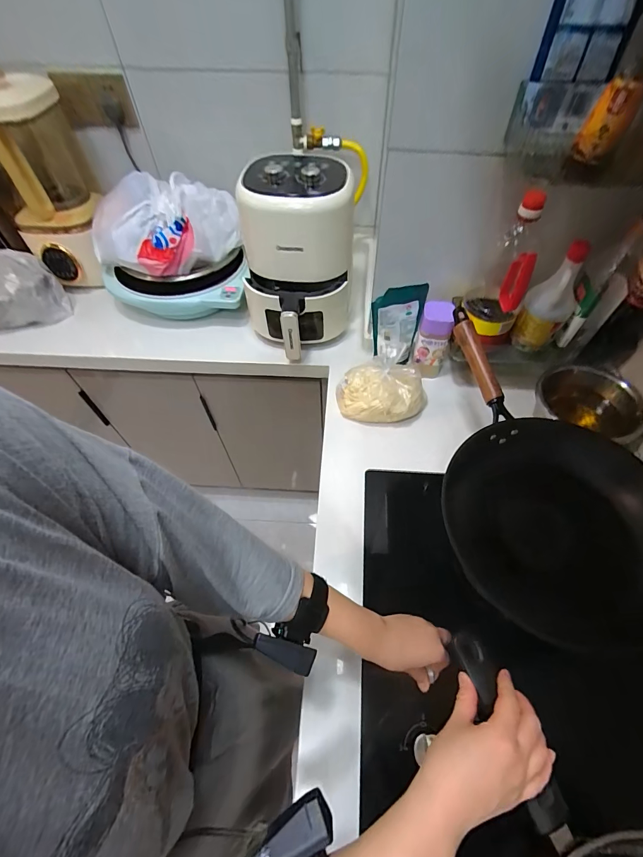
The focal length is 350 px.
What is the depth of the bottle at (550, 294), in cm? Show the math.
Edges: (589, 246), (512, 344)
Actual size ≈ 22.4 cm
Size in the image = sqrt((589 - 512)^2 + (344 - 246)^2) = 125 px
Distance from the camera = focal length * actual size / size in the image = 350 * 22.4 / 125 = 62.7 cm
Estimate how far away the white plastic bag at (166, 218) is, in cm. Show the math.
Edges: (92, 225), (239, 225)
Actual size ≈ 32.5 cm
Size in the image = 239 - 92 = 147 px
Distance from the camera = focal length * actual size / size in the image = 350 * 32.5 / 147 = 77.4 cm
